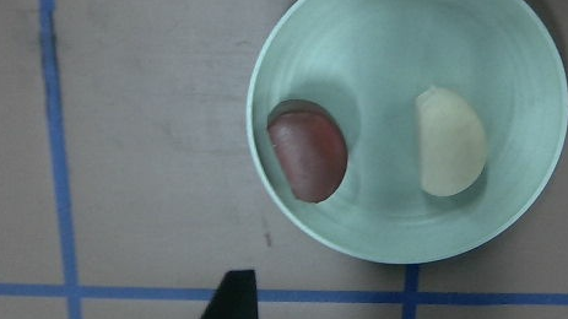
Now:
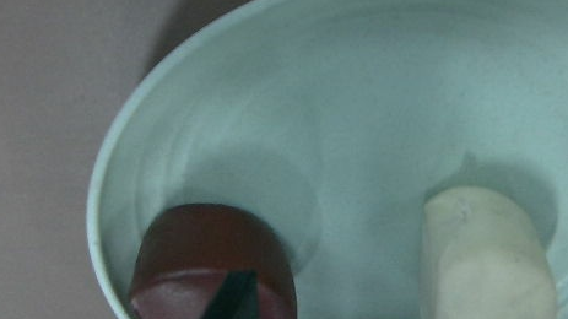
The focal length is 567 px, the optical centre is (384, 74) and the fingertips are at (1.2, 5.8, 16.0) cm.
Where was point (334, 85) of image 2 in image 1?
[367, 32]
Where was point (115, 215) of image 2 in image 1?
[259, 96]
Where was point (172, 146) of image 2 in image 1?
[286, 65]
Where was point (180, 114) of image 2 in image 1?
[293, 45]
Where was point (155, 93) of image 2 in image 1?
[285, 26]
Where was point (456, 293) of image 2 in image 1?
[429, 125]
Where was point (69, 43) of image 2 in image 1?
[245, 11]
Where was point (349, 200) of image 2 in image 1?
[375, 102]
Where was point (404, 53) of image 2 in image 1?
[400, 14]
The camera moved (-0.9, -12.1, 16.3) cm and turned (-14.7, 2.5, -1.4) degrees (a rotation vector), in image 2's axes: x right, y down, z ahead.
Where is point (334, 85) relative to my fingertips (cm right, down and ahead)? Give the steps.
Match in image 1: (367, 32)
Lens distortion: small
Without the rotation = (367, 32) rotated by (14.7, -2.5, 1.4) degrees = (343, -122)
Shift in y = -122 − 85 = -207 px
Pixels from centre = -122 − 74 = -196 px
Depth = (focal length × move down − pixels from centre × move ahead) ÷ shift = (567 × (-12.1) − (-196) × 16.3) ÷ (-207) = (-6860.7 − (-3194.8)) ÷ (-207) = -3665.9 ÷ (-207) = 17.7 cm
Right of the camera = (x − centre x) × depth ÷ focal length = (334 − 384) × 17.7 ÷ 567 = -1.6 cm
Down from the camera = (y − centre y) × depth ÷ focal length = (85 − 74) × 17.7 ÷ 567 = 0.3 cm
Offset = (right, down, depth) − fingertips = (-1.6, 0.3, 17.7) − (1.2, 5.8, 16.0) = (-2.8, -5.5, 1.7) cm
Between the fingers? no
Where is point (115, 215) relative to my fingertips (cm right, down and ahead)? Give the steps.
Match in image 1: (259, 96)
Lens distortion: small
Without the rotation = (259, 96) rotated by (14.7, -2.5, 1.4) degrees = (231, -56)
Shift in y = -56 − 215 = -271 px
Pixels from centre = -56 − 74 = -130 px
Depth = (focal length × move down − pixels from centre × move ahead) ÷ shift = (567 × (-12.1) − (-130) × 16.3) ÷ (-271) = (-6860.7 − (-2119)) ÷ (-271) = -4741.7 ÷ (-271) = 17.5 cm
Right of the camera = (x − centre x) × depth ÷ focal length = (115 − 384) × 17.5 ÷ 567 = -8.3 cm
Down from the camera = (y − centre y) × depth ÷ focal length = (215 − 74) × 17.5 ÷ 567 = 4.4 cm
Offset = (right, down, depth) − fingertips = (-8.3, 4.4, 17.5) − (1.2, 5.8, 16.0) = (-9.5, -1.4, 1.5) cm
Between the fingers? no
